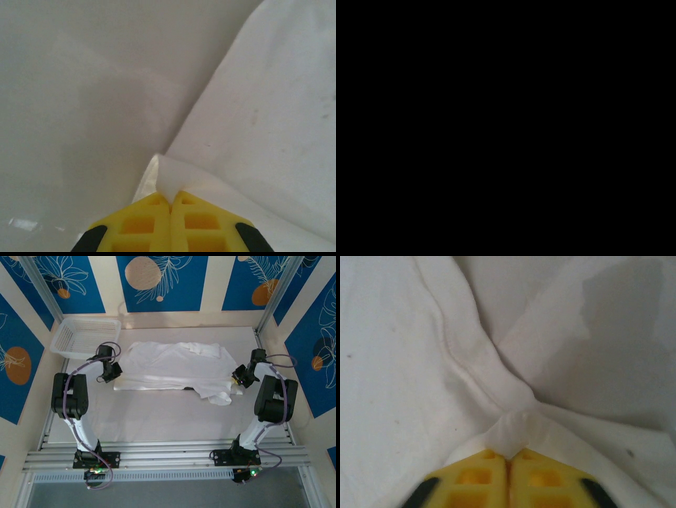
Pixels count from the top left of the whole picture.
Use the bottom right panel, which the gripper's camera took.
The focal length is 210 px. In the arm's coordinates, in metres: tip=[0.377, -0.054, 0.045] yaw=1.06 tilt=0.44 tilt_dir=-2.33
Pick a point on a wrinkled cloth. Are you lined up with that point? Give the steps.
Wrinkled cloth: at (403, 361)
Spot straight below the gripper: (525, 432)
Error right in the picture ≈ -0.096 m
Error up in the picture ≈ 0.026 m
Picture right, in the arm's axes = (cos(yaw), sin(yaw)) = (cos(1.06), sin(1.06)) = (0.489, 0.872)
Picture up, in the arm's axes = (-sin(yaw), cos(yaw)) = (-0.872, 0.489)
Move = error right × picture right + error up × picture up = -0.096 × (0.489, 0.872) + 0.026 × (-0.872, 0.489) = (-0.070, -0.071) m
New position = tip + move = (0.377, -0.054) + (-0.070, -0.071) = (0.307, -0.125) m
Distance to move = √((-0.070)² + (-0.071)²) = 0.100 m
Lined up (within 0.02 m)? 0.100 ≥ 0.02, so no
